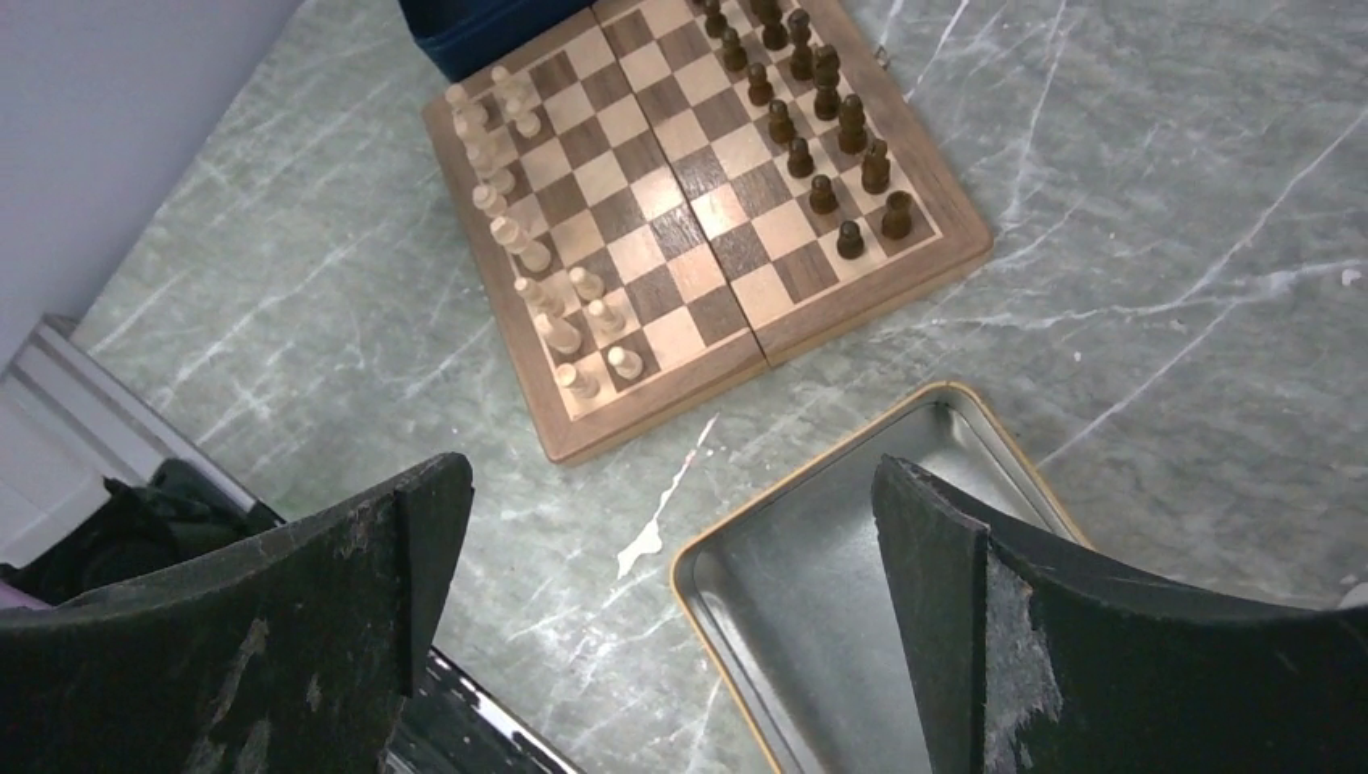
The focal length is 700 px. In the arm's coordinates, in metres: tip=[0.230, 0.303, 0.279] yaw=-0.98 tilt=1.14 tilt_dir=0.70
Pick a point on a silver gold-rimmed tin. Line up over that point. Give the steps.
Silver gold-rimmed tin: at (839, 534)
Spot straight below the gripper: (794, 532)
Error right in the picture ~ 0.025 m
Error up in the picture ~ -0.001 m
Picture right, in the arm's axes = (cos(yaw), sin(yaw)) = (cos(-0.98), sin(-0.98)) = (0.557, -0.830)
Picture up, in the arm's axes = (-sin(yaw), cos(yaw)) = (0.830, 0.557)
Move = error right * picture right + error up * picture up = 0.025 * (0.557, -0.830) + (-0.001) * (0.830, 0.557) = (0.013, -0.021) m
Target = tip + move = (0.230, 0.303) + (0.013, -0.021) = (0.243, 0.282) m
Length of the move = sqrt(0.013**2 + (-0.021)**2) = 0.025 m
Lined up before moving (within 0.02 m)? 0.025 >= 0.02, so no
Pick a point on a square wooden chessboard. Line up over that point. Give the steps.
Square wooden chessboard: at (678, 210)
Spot straight below the gripper: (794, 532)
Error right in the picture ~ -0.063 m
Error up in the picture ~ 0.197 m
Picture right, in the arm's axes = (cos(yaw), sin(yaw)) = (cos(-0.98), sin(-0.98)) = (0.557, -0.830)
Picture up, in the arm's axes = (-sin(yaw), cos(yaw)) = (0.830, 0.557)
Move = error right * picture right + error up * picture up = -0.063 * (0.557, -0.830) + 0.197 * (0.830, 0.557) = (0.128, 0.162) m
Target = tip + move = (0.230, 0.303) + (0.128, 0.162) = (0.358, 0.465) m
Length of the move = sqrt(0.128**2 + 0.162**2) = 0.206 m
Lined up before moving (within 0.02 m)? 0.206 >= 0.02, so no
